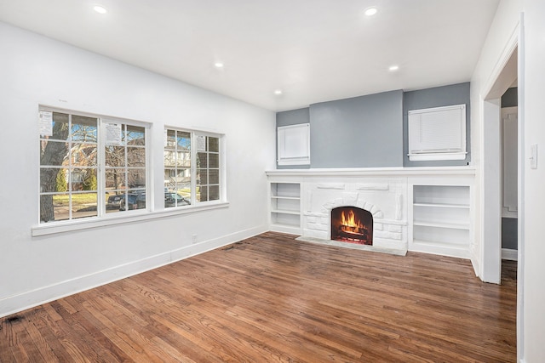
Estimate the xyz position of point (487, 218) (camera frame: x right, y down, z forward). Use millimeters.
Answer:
(2480, 432, 3133)

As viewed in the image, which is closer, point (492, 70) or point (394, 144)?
point (492, 70)

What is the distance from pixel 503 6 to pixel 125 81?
13.0 ft

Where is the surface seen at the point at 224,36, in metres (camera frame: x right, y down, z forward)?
(-0.50, -1.52, 2.84)

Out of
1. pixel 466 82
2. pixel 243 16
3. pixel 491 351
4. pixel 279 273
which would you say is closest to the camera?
pixel 491 351

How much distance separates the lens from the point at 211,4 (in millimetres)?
2318

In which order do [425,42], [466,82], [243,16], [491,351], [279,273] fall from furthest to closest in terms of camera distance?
[466,82], [279,273], [425,42], [243,16], [491,351]

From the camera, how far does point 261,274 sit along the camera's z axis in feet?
11.7

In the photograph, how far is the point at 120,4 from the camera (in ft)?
7.55

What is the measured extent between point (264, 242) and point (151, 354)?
3.22 m

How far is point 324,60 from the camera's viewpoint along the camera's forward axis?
11.4ft

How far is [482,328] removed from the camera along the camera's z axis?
227 cm

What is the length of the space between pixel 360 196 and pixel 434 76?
220 cm

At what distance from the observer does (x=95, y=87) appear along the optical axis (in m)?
3.20

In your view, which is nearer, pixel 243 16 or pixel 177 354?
pixel 177 354

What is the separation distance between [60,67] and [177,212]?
7.40 ft

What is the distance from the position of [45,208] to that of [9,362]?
1.50m

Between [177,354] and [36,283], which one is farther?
[36,283]

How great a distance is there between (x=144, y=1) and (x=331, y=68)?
238 cm

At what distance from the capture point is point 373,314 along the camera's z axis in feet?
8.22

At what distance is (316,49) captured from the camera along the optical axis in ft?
10.4

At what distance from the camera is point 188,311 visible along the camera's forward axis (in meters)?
2.61

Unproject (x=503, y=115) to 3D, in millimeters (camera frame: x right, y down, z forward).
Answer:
(3419, -982, 4016)
